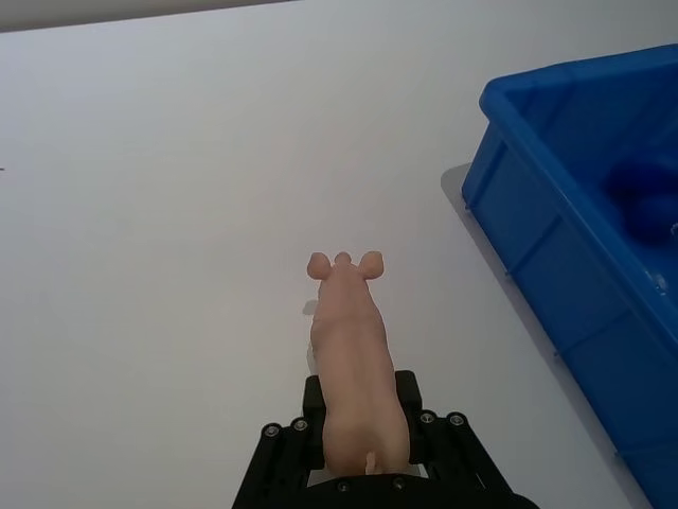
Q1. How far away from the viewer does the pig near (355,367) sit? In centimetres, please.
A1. 15.1 cm.

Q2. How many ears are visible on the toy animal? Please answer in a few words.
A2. Two ears

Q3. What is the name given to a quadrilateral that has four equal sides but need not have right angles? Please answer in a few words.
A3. A rhombus

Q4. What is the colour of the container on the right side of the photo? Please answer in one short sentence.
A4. The container is blue.

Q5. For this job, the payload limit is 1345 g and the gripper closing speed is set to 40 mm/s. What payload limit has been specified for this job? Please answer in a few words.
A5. 1345 g

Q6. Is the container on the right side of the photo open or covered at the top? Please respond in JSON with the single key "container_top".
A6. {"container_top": "open"}

